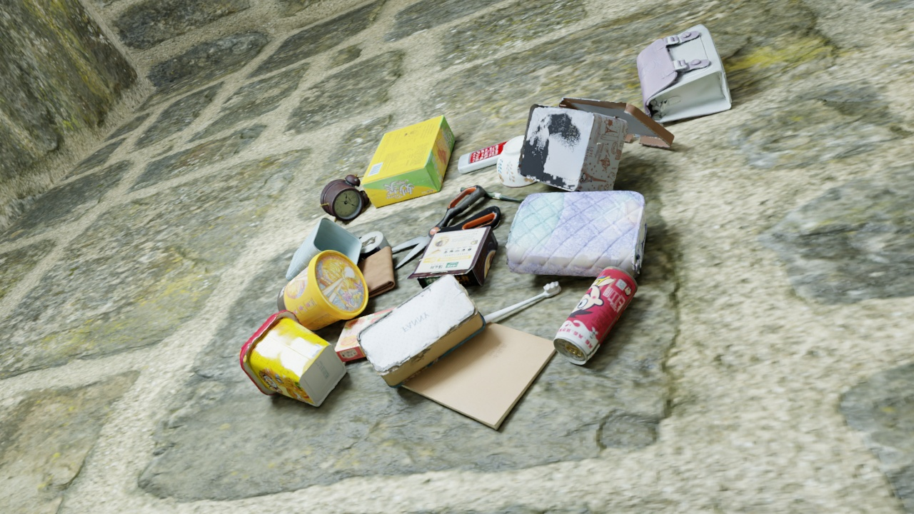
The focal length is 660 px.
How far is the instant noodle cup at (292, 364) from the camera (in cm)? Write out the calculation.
Opposite edges: (253, 333), (328, 395)
Physical size across the view ≈ 14.8 cm
Apparent size = sqrt((328 - 253)^2 + (395 - 333)^2) = 97 px
Distance from the camera = focal length * physical size / apparent size = 660 * 14.8 / 97 = 100.7 cm
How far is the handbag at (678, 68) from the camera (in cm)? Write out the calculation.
Opposite edges: (670, 35), (691, 117)
Physical size across the view ≈ 15.5 cm
Apparent size = sqrt((691 - 670)^2 + (117 - 35)^2) = 85 px
Distance from the camera = focal length * physical size / apparent size = 660 * 15.5 / 85 = 120.4 cm
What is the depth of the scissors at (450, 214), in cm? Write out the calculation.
Opposite edges: (394, 268), (494, 225)
Physical size across the view ≈ 19.7 cm
Apparent size = sqrt((494 - 394)^2 + (268 - 225)^2) = 109 px
Distance from the camera = focal length * physical size / apparent size = 660 * 19.7 / 109 = 119.3 cm
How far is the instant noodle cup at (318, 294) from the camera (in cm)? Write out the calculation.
Opposite edges: (299, 322), (356, 265)
Physical size across the view ≈ 13.6 cm
Apparent size = sqrt((356 - 299)^2 + (322 - 265)^2) = 81 px
Distance from the camera = focal length * physical size / apparent size = 660 * 13.6 / 81 = 110.8 cm
